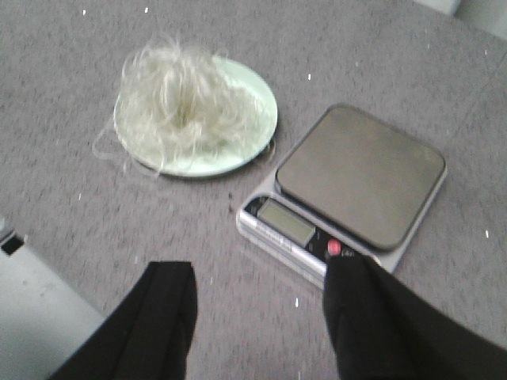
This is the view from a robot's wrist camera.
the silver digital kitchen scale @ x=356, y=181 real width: 140 mm
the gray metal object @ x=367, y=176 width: 130 mm
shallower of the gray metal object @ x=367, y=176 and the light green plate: the gray metal object
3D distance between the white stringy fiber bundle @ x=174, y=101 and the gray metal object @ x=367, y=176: 206 mm
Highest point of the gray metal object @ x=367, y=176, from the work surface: 37 mm
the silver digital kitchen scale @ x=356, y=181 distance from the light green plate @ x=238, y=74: 207 mm
